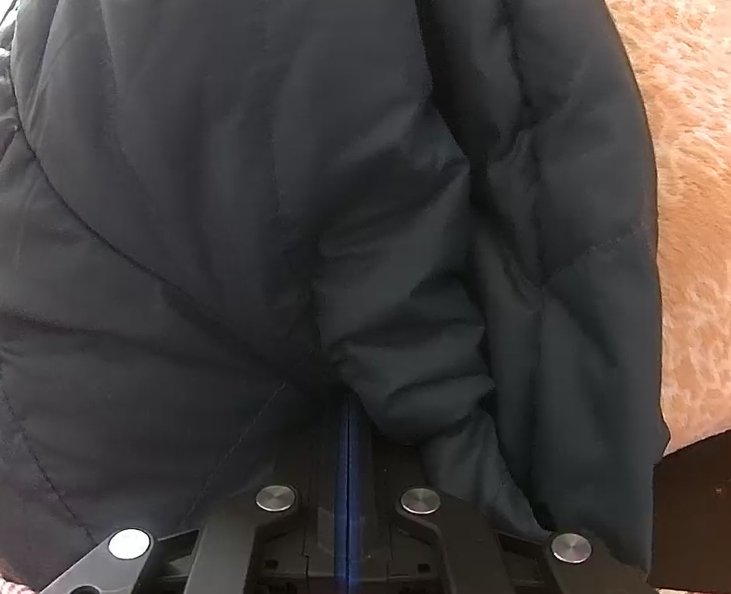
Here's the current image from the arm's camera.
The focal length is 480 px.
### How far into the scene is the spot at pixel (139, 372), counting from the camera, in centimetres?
About 9.9 cm.

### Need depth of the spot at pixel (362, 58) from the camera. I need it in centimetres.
About 7.6 cm.

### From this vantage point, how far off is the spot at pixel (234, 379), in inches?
About 4.0 in.

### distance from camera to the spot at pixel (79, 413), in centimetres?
About 10.1 cm.

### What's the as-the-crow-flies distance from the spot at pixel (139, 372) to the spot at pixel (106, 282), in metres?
About 0.022 m.

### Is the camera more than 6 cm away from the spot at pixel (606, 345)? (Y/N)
Y.

